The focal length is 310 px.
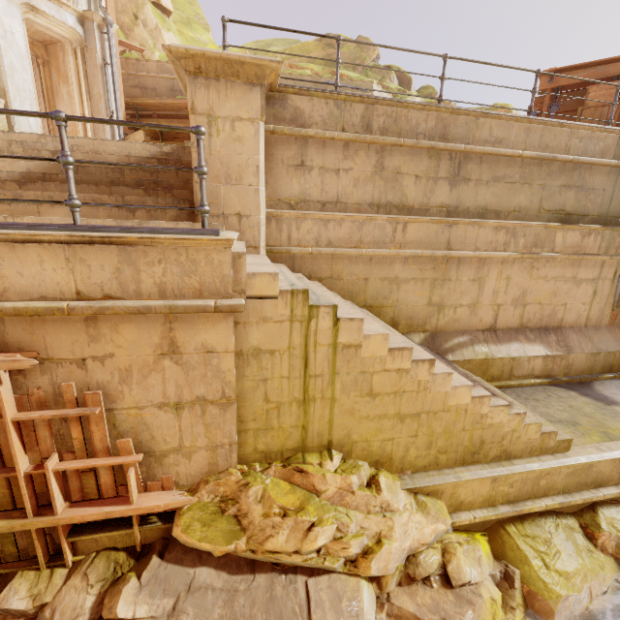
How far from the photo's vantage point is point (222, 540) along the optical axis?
3627 mm

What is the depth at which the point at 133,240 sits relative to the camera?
301 centimetres

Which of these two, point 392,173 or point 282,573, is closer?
point 282,573

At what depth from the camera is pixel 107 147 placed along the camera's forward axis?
6.51 m

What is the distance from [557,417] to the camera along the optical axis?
6281mm

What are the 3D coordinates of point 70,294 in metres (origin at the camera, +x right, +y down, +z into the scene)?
(-2.36, -0.16, 3.05)

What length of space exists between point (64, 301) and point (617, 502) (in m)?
8.98

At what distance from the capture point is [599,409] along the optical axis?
662 cm

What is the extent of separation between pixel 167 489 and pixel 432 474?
3.68 metres

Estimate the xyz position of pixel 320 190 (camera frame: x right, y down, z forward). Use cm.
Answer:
(20, -234, 606)

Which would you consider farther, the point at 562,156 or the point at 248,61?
the point at 562,156

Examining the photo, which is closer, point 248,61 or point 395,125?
point 248,61

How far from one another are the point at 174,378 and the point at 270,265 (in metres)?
1.74

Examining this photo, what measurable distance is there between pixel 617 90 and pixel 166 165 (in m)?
9.92

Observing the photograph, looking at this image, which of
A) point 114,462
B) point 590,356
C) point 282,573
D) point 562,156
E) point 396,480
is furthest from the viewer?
point 590,356

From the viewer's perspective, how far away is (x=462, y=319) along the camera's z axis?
7254mm

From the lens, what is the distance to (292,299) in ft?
11.7

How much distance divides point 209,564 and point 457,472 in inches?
142

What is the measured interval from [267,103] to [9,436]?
5.93m

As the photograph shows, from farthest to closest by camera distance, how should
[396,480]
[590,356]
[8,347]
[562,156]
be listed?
[590,356] > [562,156] > [396,480] > [8,347]

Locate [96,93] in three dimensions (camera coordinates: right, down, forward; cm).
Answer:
(-735, -745, 1066)

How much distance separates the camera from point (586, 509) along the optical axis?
538 cm

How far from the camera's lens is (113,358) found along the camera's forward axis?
3289mm
